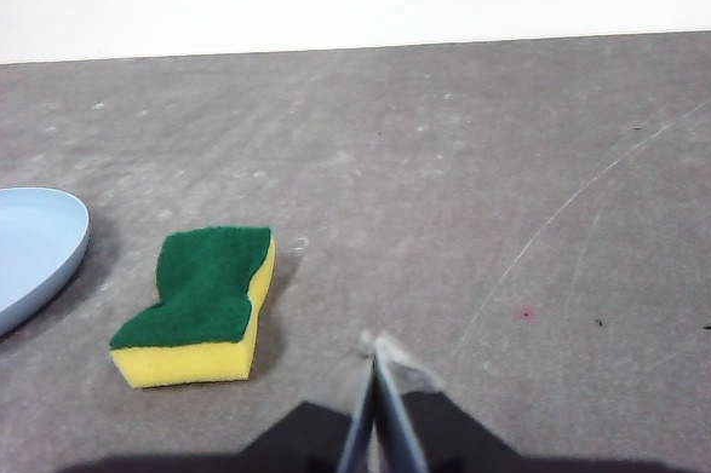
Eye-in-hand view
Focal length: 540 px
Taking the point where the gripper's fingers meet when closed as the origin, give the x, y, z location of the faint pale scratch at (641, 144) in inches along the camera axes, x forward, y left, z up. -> (12.4, -8.6, 4.3)
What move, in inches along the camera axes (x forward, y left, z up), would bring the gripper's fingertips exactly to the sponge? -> (5.1, 3.4, -0.7)
